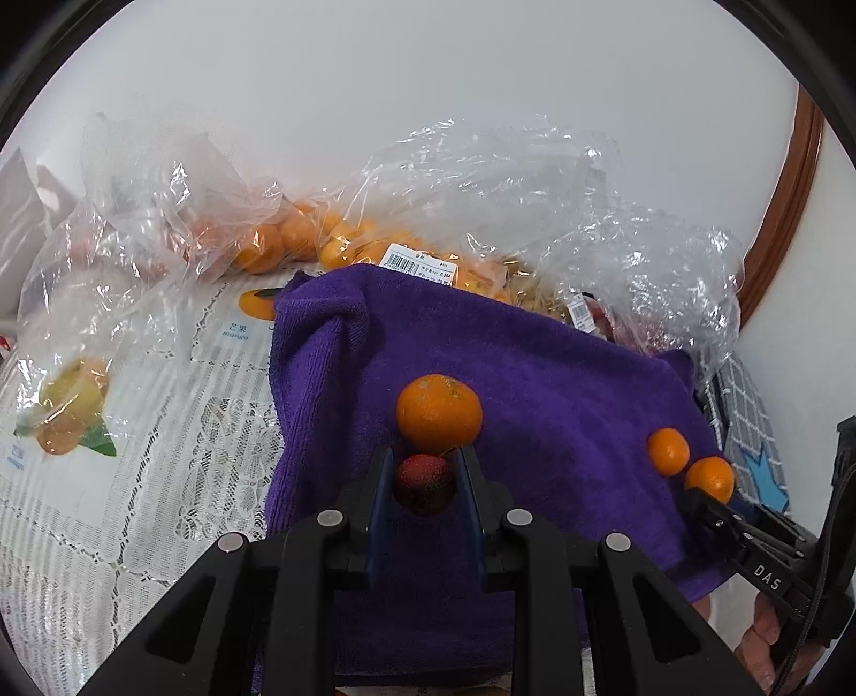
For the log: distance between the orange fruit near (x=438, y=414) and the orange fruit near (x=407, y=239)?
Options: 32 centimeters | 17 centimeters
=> 17 centimeters
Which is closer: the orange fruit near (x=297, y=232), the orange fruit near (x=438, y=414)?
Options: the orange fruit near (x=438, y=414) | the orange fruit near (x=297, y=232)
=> the orange fruit near (x=438, y=414)
